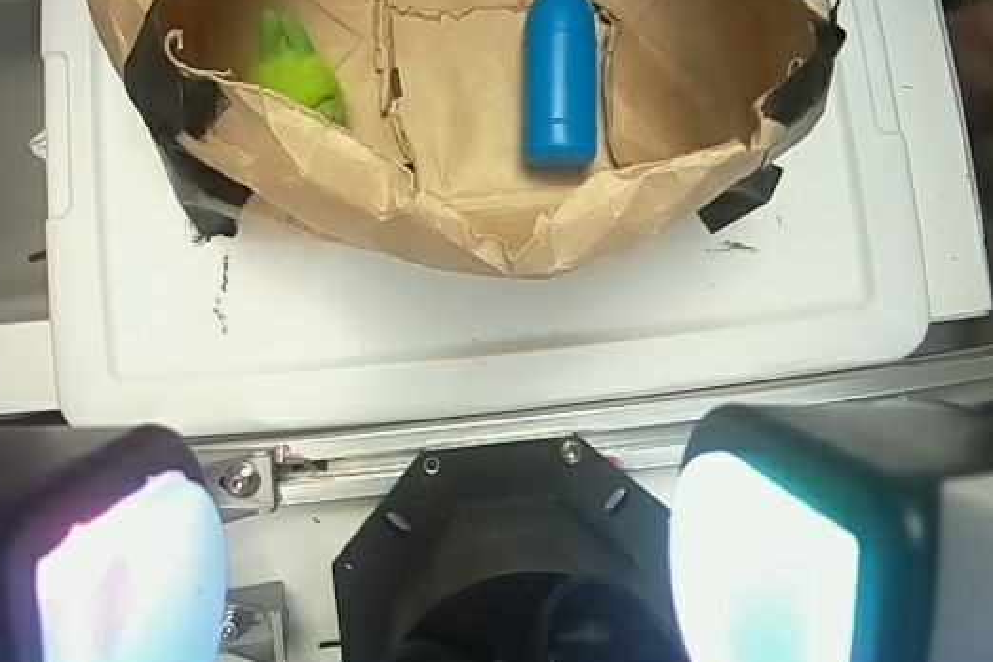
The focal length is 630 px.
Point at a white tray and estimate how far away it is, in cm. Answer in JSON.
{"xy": [476, 322], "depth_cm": 29.0}
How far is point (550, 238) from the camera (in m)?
0.162
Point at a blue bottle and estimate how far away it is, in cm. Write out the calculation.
Location: (562, 65)
Edge pixels: (524, 48), (596, 48)
Size in pixels = 596 - 524 = 72 px
Real size ≈ 3.2 cm
Depth = focal length * real size / size in pixels = 630 * 3.2 / 72 = 28.0 cm
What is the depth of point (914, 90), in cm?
29.2
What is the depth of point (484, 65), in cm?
29.6
